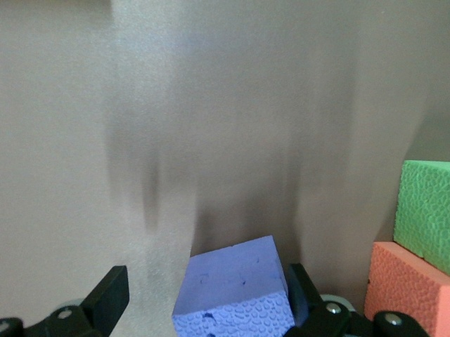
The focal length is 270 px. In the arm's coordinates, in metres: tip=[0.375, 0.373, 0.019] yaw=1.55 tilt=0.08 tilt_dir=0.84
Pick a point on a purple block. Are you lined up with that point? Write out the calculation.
Purple block: pixel (233, 294)
Where the gripper would land: (208, 268)
Error right in the image ≈ 0.012 m
Error up in the image ≈ 0.002 m
Image right, in the arm's axes = (cos(yaw), sin(yaw)) = (cos(1.55), sin(1.55)) = (0.021, 1.000)
Image up, in the arm's axes = (-sin(yaw), cos(yaw)) = (-1.000, 0.021)
Move = error right × image right + error up × image up = 0.012 × (0.021, 1.000) + 0.002 × (-1.000, 0.021) = (-0.002, 0.012) m
New position = tip + move = (0.375, 0.373) + (-0.002, 0.012) = (0.373, 0.385) m
Length of the move = √((-0.002)² + 0.012²) = 0.012 m
Lined up (within 0.02 m)? 0.012 < 0.02, so yes
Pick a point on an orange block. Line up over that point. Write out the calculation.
Orange block: pixel (405, 284)
Where the gripper would land: (208, 268)
Error right in the image ≈ 0.120 m
Error up in the image ≈ -0.013 m
Image right, in the arm's axes = (cos(yaw), sin(yaw)) = (cos(1.55), sin(1.55)) = (0.021, 1.000)
Image up, in the arm's axes = (-sin(yaw), cos(yaw)) = (-1.000, 0.021)
Move = error right × image right + error up × image up = 0.120 × (0.021, 1.000) + (-0.013) × (-1.000, 0.021) = (0.016, 0.120) m
New position = tip + move = (0.375, 0.373) + (0.016, 0.120) = (0.391, 0.493) m
Length of the move = √(0.016² + 0.120²) = 0.121 m
Lined up to begin with (within 0.02 m)? 0.121 ≥ 0.02, so no
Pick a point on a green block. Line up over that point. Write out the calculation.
Green block: pixel (422, 217)
Where the gripper would land: (208, 268)
Error right in the image ≈ 0.136 m
Error up in the image ≈ 0.026 m
Image right, in the arm's axes = (cos(yaw), sin(yaw)) = (cos(1.55), sin(1.55)) = (0.021, 1.000)
Image up, in the arm's axes = (-sin(yaw), cos(yaw)) = (-1.000, 0.021)
Move = error right × image right + error up × image up = 0.136 × (0.021, 1.000) + 0.026 × (-1.000, 0.021) = (-0.023, 0.137) m
New position = tip + move = (0.375, 0.373) + (-0.023, 0.137) = (0.352, 0.510) m
Length of the move = √((-0.023)² + 0.137²) = 0.139 m
Lined up to begin with (within 0.02 m)? 0.139 ≥ 0.02, so no
